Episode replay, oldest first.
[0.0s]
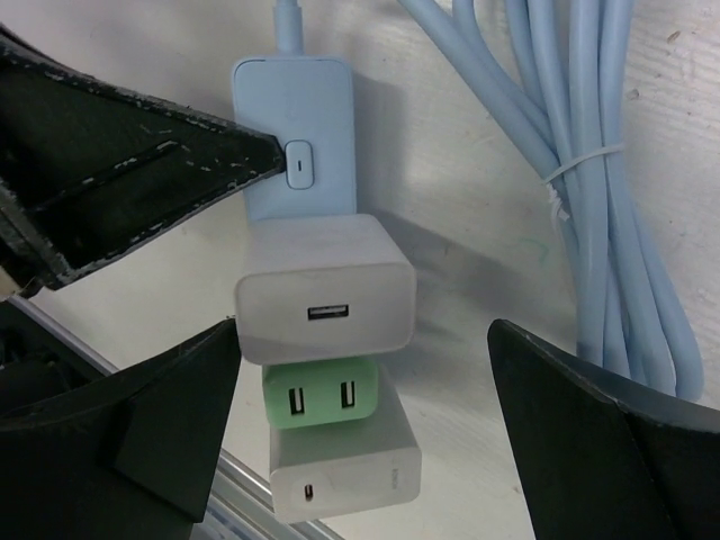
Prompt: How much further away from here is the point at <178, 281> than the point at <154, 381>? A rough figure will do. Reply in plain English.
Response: The point at <178, 281> is farther from the camera than the point at <154, 381> by 189mm.

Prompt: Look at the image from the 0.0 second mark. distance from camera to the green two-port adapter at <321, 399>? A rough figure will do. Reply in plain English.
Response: Relative to the camera, the green two-port adapter at <321, 399> sits at a depth of 156mm.

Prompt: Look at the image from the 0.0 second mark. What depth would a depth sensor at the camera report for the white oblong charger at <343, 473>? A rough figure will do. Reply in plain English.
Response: The white oblong charger at <343, 473> is at a depth of 156mm.

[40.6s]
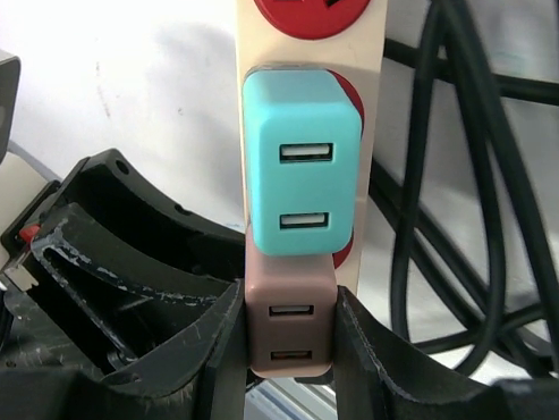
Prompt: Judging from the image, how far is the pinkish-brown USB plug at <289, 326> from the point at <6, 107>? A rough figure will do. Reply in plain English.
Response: As the crow flies, the pinkish-brown USB plug at <289, 326> to the point at <6, 107> is 128mm.

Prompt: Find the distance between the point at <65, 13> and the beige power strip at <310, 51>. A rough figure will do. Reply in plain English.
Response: The direct distance between the point at <65, 13> and the beige power strip at <310, 51> works out to 290mm.

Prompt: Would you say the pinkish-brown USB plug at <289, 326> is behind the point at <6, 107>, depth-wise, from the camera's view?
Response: No.

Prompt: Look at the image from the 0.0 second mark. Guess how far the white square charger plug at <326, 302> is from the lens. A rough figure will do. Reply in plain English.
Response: In camera coordinates, the white square charger plug at <326, 302> has a depth of 131mm.

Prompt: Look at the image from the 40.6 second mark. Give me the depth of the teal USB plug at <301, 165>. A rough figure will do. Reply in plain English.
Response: Looking through the camera, the teal USB plug at <301, 165> is about 107mm away.

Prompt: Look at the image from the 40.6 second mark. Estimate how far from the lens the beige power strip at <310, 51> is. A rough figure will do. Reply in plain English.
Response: Along the camera's viewing axis, the beige power strip at <310, 51> is 124mm out.

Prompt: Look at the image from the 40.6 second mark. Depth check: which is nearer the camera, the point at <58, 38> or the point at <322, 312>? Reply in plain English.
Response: In the comparison between the point at <58, 38> and the point at <322, 312>, the closer to the camera is the point at <322, 312>.

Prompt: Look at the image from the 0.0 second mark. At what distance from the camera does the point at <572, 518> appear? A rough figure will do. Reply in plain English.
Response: The distance from the camera to the point at <572, 518> comes out to 89mm.

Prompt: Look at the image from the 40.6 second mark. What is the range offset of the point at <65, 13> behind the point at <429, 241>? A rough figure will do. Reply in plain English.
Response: The depth offset of the point at <65, 13> relative to the point at <429, 241> is 141mm.

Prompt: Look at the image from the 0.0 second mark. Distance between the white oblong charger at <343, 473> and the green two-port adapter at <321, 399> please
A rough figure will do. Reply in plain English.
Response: The real-world distance between the white oblong charger at <343, 473> and the green two-port adapter at <321, 399> is approximately 27mm.

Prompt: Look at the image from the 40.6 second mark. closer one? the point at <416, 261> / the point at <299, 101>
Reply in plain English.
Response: Between the point at <416, 261> and the point at <299, 101>, the one more in the foreground is the point at <299, 101>.

